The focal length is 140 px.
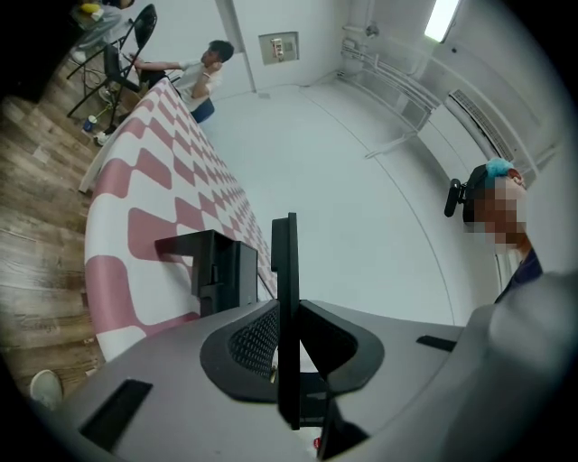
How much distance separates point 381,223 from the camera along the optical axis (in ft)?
3.380

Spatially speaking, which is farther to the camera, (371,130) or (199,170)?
(371,130)

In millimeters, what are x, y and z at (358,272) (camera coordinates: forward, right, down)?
(954, 542, 313)

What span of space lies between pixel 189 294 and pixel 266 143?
5.144ft

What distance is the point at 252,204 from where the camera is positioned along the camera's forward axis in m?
1.154

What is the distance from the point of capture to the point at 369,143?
1.244 meters

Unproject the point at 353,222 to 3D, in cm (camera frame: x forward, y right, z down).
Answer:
(105.1, 53.5, -8.1)

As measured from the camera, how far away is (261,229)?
1.095 metres

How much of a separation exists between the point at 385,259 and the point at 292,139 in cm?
147.7

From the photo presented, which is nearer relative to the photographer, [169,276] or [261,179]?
[169,276]

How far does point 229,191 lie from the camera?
65.6 centimetres

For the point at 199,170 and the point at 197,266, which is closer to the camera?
the point at 197,266

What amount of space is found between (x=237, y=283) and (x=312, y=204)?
1044 mm

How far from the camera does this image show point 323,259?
1.002m

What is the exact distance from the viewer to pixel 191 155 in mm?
347

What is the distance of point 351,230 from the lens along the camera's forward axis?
1.037 meters

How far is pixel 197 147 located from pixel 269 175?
844 mm
